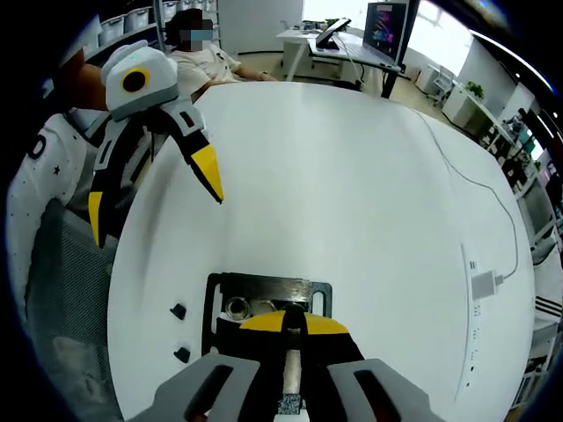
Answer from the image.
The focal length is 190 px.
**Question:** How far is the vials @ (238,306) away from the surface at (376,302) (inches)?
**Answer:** about 6.0 in

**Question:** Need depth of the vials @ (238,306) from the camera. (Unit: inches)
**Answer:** about 5.5 in

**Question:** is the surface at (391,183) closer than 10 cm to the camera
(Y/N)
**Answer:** N

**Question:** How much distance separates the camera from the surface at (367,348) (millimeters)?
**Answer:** about 164 mm

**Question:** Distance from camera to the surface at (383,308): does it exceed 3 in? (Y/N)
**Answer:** Y

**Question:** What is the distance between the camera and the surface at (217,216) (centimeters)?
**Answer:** about 22.6 cm

